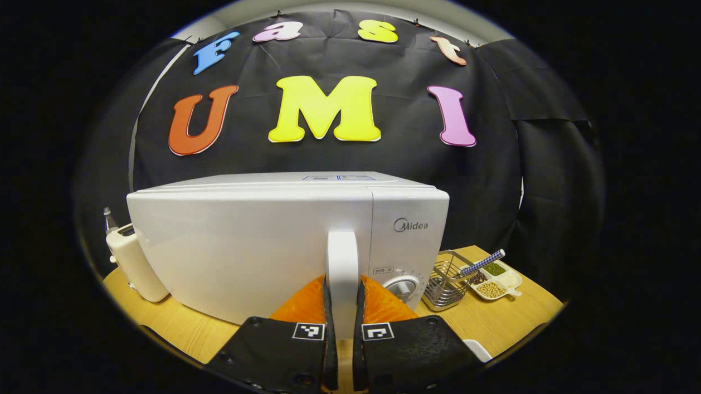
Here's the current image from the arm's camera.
Locate the white microwave with one point. 249,243
Could you estimate how far the point at 364,156 is from the camera? Use millimetres. No need to be exact. 501 millimetres.
What's the range from the camera to the point at 350,185? Use millimetres. No need to be exact. 149 millimetres.
is there a patterned-handled spoon here
(yes/no) Yes.
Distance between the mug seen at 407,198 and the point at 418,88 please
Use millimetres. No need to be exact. No mug visible.
Give a pixel on the upright white door handle, and its distance along the optical axis in millimetres. 341,260, 111 millimetres
